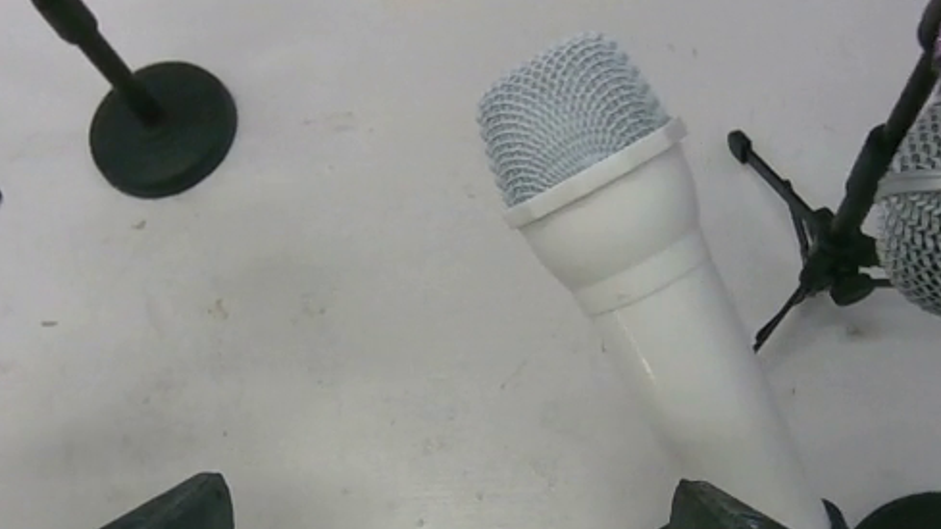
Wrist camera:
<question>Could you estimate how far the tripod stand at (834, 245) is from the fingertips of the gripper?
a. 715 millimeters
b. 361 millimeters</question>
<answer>b.</answer>
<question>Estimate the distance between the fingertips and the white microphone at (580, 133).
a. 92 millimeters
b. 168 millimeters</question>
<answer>a.</answer>
